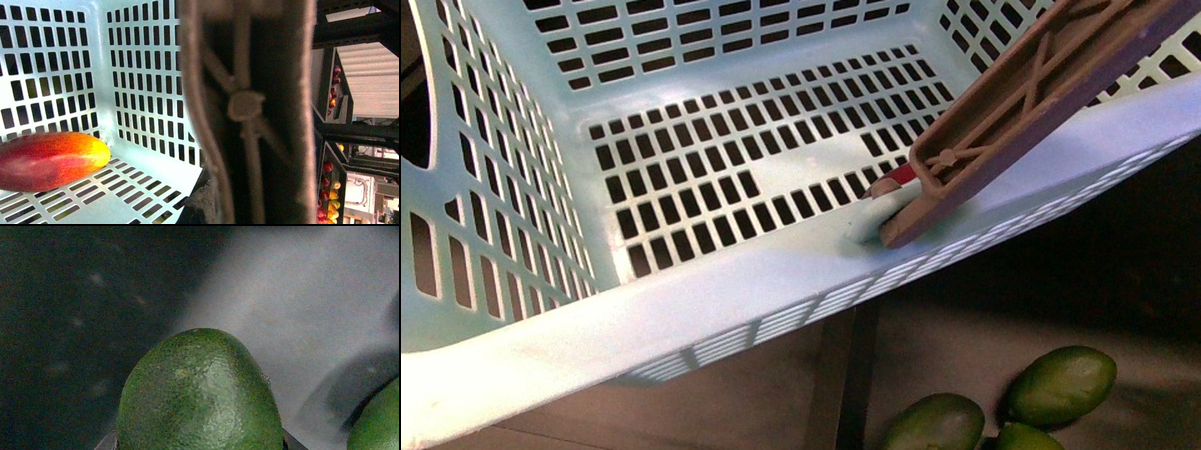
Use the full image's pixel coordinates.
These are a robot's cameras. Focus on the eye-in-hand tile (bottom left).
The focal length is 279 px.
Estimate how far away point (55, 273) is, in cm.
22.5
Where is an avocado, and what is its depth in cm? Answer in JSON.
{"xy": [200, 433], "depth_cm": 7.4}
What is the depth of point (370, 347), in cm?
18.0
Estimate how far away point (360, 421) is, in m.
0.16
